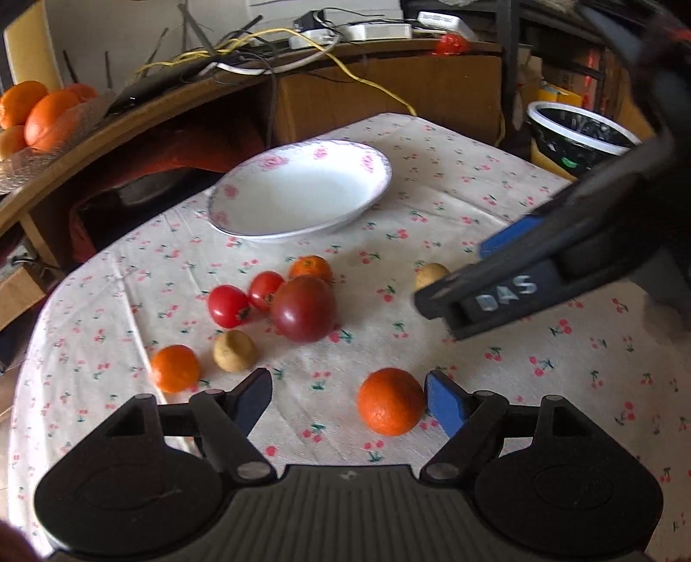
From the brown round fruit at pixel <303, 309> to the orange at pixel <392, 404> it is 77 mm.
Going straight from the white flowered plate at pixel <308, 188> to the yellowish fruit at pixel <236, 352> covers 209 mm.
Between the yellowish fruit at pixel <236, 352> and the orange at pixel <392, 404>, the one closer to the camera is the orange.
